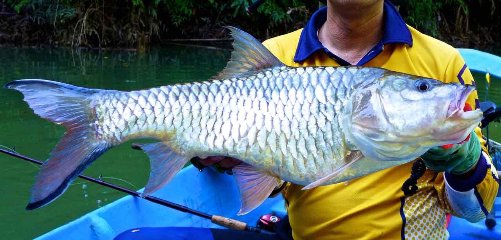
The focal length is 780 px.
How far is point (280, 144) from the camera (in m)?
1.275
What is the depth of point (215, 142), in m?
1.301
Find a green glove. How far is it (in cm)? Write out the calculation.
Location: (454, 157)
Edge pixels: (424, 164), (481, 150)
Size in pixels = sqrt((481 - 424)**2 + (164 - 150)**2) = 59 px
Real size ~ 10.0 cm
Depth = focal length * real size / size in pixels = 780 * 10.0 / 59 = 132.2 cm
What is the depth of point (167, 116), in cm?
131.7
